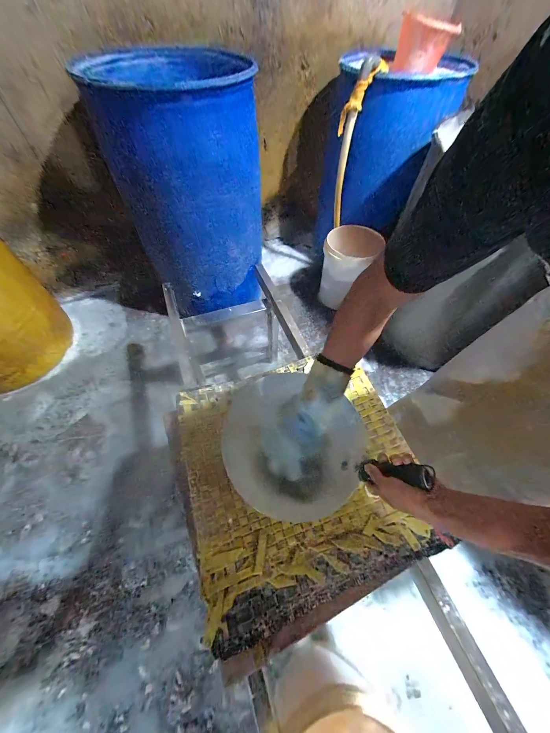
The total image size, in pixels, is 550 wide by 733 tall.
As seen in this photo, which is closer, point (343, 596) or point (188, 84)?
point (343, 596)

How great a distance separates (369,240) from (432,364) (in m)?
0.740

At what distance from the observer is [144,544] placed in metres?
0.863

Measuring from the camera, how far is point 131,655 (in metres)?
0.727

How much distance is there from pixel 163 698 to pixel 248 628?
2.045 ft

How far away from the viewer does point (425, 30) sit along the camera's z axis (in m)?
0.984

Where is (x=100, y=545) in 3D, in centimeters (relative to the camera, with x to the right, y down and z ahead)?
(-60.2, 61.6, 85.6)

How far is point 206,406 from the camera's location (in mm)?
641

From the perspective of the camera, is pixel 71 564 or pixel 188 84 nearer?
pixel 188 84

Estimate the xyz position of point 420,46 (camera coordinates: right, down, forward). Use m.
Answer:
(0.590, -1.294, 1.007)

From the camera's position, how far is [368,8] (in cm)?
115.7

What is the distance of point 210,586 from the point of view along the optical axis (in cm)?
42.9

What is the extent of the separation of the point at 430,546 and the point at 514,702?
2.345 feet

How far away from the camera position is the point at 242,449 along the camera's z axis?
0.563 metres

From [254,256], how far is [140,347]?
0.765 metres

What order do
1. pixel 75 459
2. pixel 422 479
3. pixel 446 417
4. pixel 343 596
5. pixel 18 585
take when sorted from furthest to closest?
pixel 75 459 > pixel 18 585 > pixel 446 417 > pixel 343 596 > pixel 422 479

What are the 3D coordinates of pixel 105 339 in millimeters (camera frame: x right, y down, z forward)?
(-908, -146, 1331)

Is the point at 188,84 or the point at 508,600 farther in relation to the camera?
the point at 508,600

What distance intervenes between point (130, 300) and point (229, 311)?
1.059 metres

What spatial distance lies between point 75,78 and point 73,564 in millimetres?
1465

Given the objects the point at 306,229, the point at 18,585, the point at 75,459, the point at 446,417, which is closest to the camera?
the point at 446,417

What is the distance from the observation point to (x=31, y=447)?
39.84 inches

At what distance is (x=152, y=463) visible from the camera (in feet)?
3.388
